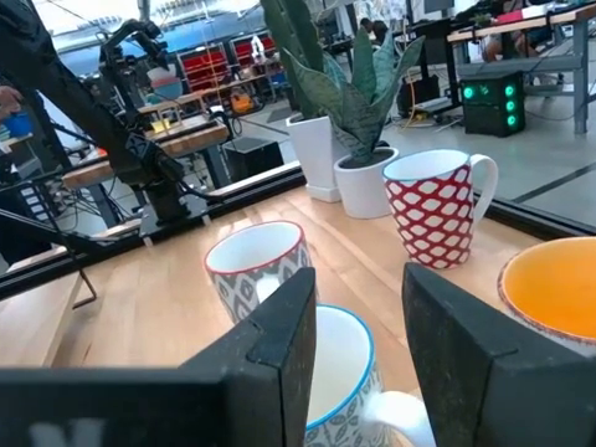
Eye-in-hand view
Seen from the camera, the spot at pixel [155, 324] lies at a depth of 468mm.
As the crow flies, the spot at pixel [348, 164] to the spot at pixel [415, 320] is 506mm.
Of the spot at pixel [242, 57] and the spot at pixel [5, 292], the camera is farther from the spot at pixel [242, 57].
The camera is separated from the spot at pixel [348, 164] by 585mm.
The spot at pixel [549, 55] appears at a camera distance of 2908mm.
